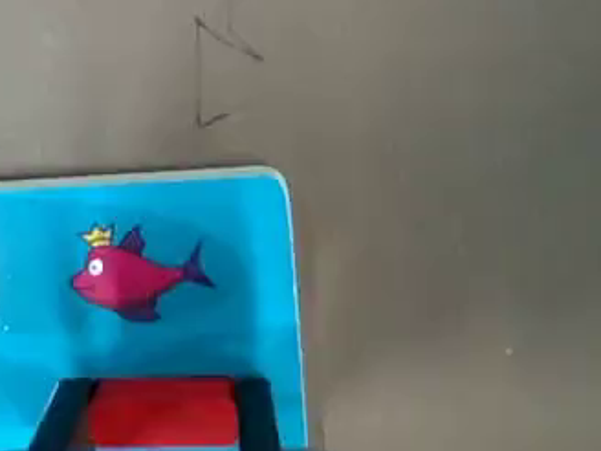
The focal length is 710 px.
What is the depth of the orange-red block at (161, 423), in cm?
15.2
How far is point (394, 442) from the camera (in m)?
0.16
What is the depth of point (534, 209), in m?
0.14
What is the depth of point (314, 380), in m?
0.16
